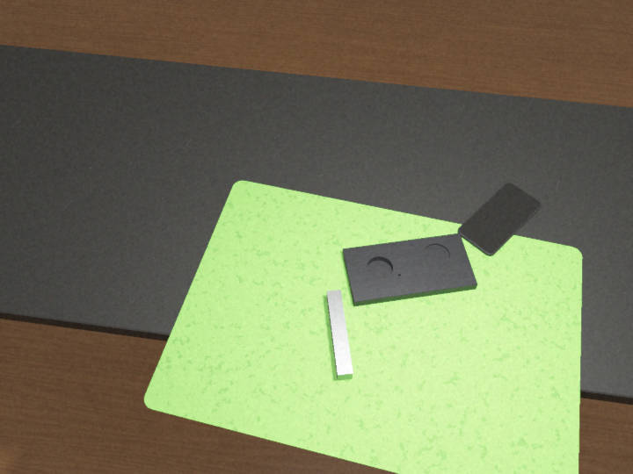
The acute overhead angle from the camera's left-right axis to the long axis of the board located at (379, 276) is 9°.
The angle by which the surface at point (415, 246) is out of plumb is 90°.
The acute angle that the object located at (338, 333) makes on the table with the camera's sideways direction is 84°.
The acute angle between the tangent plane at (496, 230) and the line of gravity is 90°.
